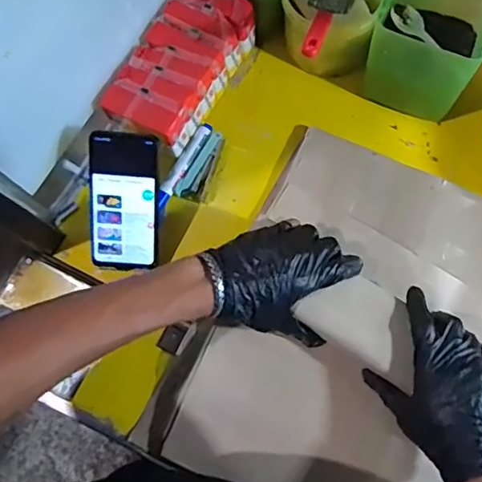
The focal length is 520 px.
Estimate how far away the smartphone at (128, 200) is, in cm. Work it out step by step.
Edge pixels: (123, 132), (123, 270)
Actual size across the line of sight ≈ 14.9 cm
Size in the image = 270 - 132 = 138 px
Depth = focal length * actual size / size in the image = 520 * 14.9 / 138 = 56.1 cm
